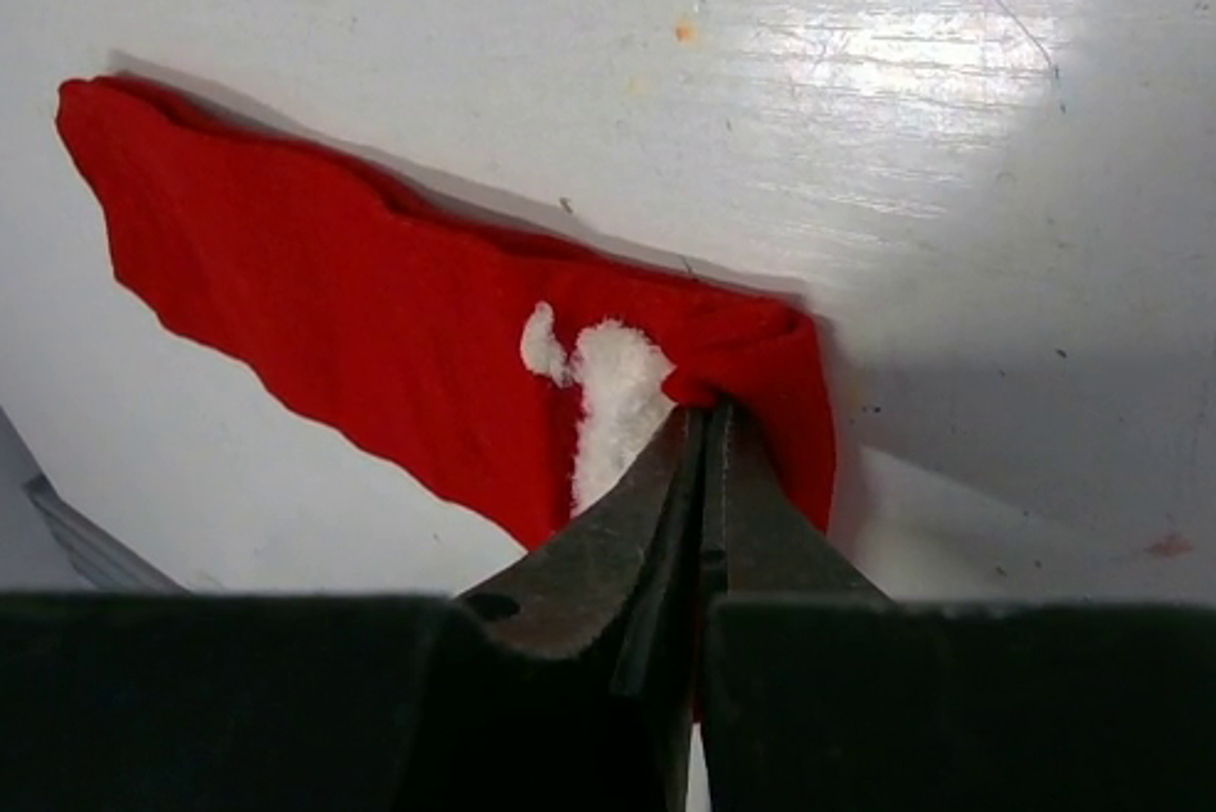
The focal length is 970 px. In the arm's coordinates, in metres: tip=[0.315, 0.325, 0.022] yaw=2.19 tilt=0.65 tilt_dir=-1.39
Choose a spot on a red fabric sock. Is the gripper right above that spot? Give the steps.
Red fabric sock: at (373, 307)
Spot straight below the gripper: (755, 388)
Offset right in the picture ≈ -0.089 m
Offset up in the picture ≈ -0.014 m (measured in the arm's xy plane; from this camera angle, the point appears above the landing spot)
Picture right, in the arm's axes = (cos(yaw), sin(yaw)) = (cos(2.19), sin(2.19)) = (-0.580, 0.814)
Picture up, in the arm's axes = (-sin(yaw), cos(yaw)) = (-0.814, -0.580)
Move = offset right · picture right + offset up · picture up = -0.089 · (-0.580, 0.814) + (-0.014) · (-0.814, -0.580) = (0.063, -0.064) m
Goal = tip + move = (0.315, 0.325) + (0.063, -0.064) = (0.378, 0.261) m
Distance to move = √(0.063² + (-0.064)²) = 0.090 m
Lined up (within 0.02 m)? 0.090 ≥ 0.02, so no
